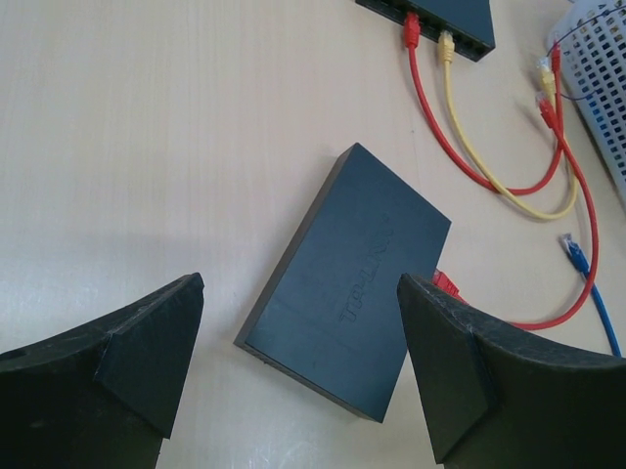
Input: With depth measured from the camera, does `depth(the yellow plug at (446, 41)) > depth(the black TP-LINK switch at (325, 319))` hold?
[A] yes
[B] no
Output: A
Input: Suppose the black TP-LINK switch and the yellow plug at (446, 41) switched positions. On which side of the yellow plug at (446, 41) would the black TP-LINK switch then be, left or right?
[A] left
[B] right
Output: B
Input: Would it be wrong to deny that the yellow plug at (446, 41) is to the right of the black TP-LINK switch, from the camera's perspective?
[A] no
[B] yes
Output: B
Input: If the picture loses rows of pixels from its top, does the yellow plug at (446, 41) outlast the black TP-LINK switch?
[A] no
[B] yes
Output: A
